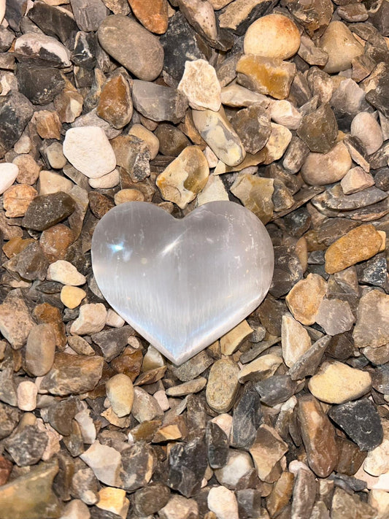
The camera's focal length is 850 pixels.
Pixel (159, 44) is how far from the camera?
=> 0.376m
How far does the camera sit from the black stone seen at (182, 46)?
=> 0.378m
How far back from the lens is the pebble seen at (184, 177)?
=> 0.374m
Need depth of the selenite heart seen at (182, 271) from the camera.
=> 0.356m
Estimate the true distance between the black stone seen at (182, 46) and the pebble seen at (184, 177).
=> 0.059m
